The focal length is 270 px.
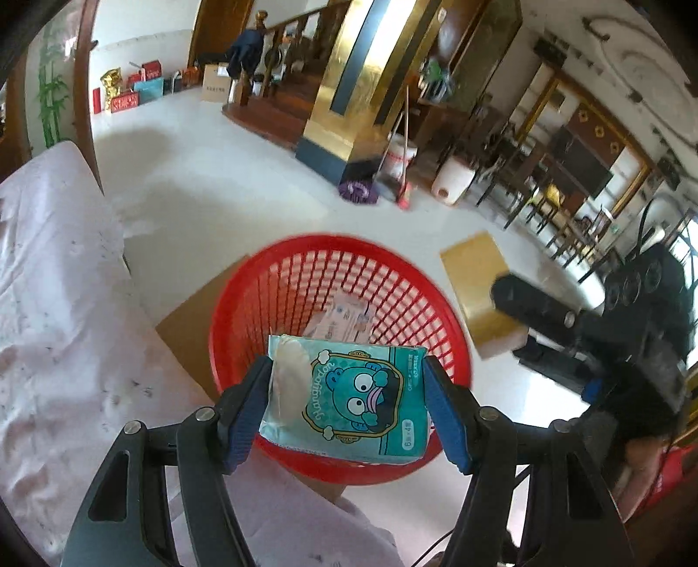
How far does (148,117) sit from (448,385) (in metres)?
3.414

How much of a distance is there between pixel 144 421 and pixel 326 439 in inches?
4.93

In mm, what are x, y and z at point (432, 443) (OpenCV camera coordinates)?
(59, 106, 158)

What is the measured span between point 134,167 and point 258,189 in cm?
106.6

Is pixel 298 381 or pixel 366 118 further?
pixel 366 118

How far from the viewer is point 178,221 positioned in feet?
3.976

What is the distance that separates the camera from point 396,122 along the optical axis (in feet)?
5.503

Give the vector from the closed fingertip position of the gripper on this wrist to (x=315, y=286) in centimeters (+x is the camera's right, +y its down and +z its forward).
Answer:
(-3.1, -3.8, 13.3)

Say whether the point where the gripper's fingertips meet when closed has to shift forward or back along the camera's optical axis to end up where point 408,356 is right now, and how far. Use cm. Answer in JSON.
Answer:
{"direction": "back", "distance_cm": 1.9}

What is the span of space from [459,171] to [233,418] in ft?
8.144

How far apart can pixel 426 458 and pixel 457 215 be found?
236.4cm

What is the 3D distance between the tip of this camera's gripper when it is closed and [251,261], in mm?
111

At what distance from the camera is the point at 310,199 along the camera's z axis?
5.353ft

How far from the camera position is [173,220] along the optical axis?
1206mm

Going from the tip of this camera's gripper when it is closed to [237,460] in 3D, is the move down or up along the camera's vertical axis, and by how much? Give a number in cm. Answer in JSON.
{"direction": "down", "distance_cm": 1.8}

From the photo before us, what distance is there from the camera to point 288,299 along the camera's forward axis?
0.247m

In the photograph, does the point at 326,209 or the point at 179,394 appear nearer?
the point at 179,394

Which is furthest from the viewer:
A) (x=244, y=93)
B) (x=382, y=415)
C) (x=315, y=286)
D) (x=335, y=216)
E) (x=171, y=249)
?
(x=244, y=93)

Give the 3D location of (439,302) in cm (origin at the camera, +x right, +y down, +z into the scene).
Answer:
(8.7, 1.2, 24.3)

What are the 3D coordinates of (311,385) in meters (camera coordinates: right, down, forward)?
(-0.015, 0.039, 0.105)

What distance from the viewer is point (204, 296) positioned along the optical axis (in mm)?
348

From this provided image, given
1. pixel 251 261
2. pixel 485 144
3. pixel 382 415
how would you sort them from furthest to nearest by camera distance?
1. pixel 485 144
2. pixel 251 261
3. pixel 382 415

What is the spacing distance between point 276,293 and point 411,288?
128 mm

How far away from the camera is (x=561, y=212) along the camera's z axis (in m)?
2.753

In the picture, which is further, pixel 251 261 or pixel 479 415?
pixel 251 261

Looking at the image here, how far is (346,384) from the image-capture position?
10.5 cm

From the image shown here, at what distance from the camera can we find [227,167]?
1.613 metres
